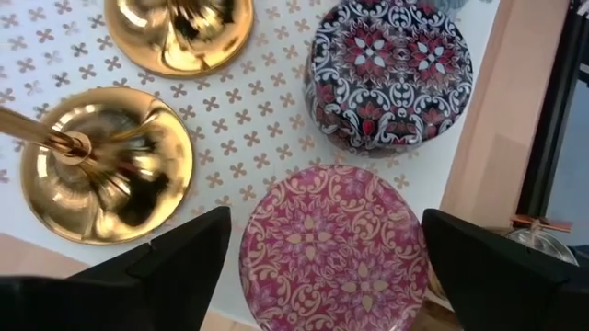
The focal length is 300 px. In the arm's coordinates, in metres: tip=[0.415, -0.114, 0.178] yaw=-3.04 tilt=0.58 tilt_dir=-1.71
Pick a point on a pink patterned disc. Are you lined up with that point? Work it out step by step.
Pink patterned disc: at (336, 244)
Going straight down, the gripper lands at: (324, 220)
Error right in the image ≈ 0.000 m
Error up in the image ≈ -0.008 m
Image right, in the arm's axes = (cos(yaw), sin(yaw)) = (cos(-3.04), sin(-3.04)) = (-0.995, -0.101)
Image up, in the arm's axes = (-sin(yaw), cos(yaw)) = (0.101, -0.995)
Move = error right × image right + error up × image up = 0.000 × (-0.995, -0.101) + (-0.008) × (0.101, -0.995) = (-0.001, 0.008) m
New position = tip + move = (0.415, -0.114) + (-0.001, 0.008) = (0.414, -0.106) m
Distance to move = √((-0.001)² + 0.008²) = 0.008 m
Lined up (within 0.02 m)? 0.008 < 0.02, so yes
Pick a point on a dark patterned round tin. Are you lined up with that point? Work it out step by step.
Dark patterned round tin: at (391, 74)
Going straight down, the gripper lands at: (324, 220)
Error right in the image ≈ 0.020 m
Error up in the image ≈ 0.049 m
Image right, in the arm's axes = (cos(yaw), sin(yaw)) = (cos(-3.04), sin(-3.04)) = (-0.995, -0.101)
Image up, in the arm's axes = (-sin(yaw), cos(yaw)) = (0.101, -0.995)
Move = error right × image right + error up × image up = 0.020 × (-0.995, -0.101) + 0.049 × (0.101, -0.995) = (-0.015, -0.051) m
New position = tip + move = (0.415, -0.114) + (-0.015, -0.051) = (0.400, -0.165) m
Distance to move = √((-0.015)² + (-0.051)²) = 0.053 m
Lined up (within 0.02 m)? 0.053 ≥ 0.02, so no
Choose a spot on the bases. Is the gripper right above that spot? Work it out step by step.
Bases: at (105, 175)
Going straight down, the gripper lands at: (324, 220)
Error right in the image ≈ -0.084 m
Error up in the image ≈ 0.018 m
Image right, in the arm's axes = (cos(yaw), sin(yaw)) = (cos(-3.04), sin(-3.04)) = (-0.995, -0.101)
Image up, in the arm's axes = (-sin(yaw), cos(yaw)) = (0.101, -0.995)
Move = error right × image right + error up × image up = -0.084 × (-0.995, -0.101) + 0.018 × (0.101, -0.995) = (0.085, -0.009) m
New position = tip + move = (0.415, -0.114) + (0.085, -0.009) = (0.500, -0.123) m
Distance to move = √(0.085² + (-0.009)²) = 0.085 m
Lined up (within 0.02 m)? 0.085 ≥ 0.02, so no
